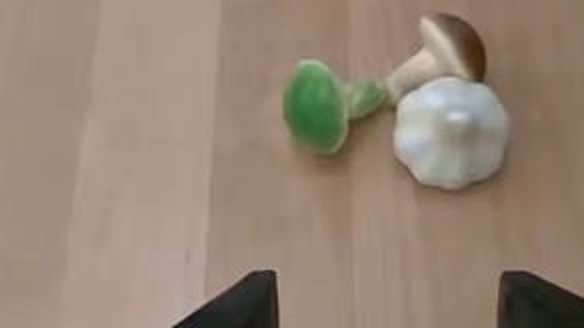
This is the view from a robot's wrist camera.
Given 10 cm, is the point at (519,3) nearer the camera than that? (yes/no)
No.
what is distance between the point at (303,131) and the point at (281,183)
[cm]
Just about 2.0 cm.
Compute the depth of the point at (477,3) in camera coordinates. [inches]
That's 9.6 in.
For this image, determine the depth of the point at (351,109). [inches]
Roughly 8.4 in from the viewpoint.
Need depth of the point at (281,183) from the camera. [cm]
21.9 cm from the camera.
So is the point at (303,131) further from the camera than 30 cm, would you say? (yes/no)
No.
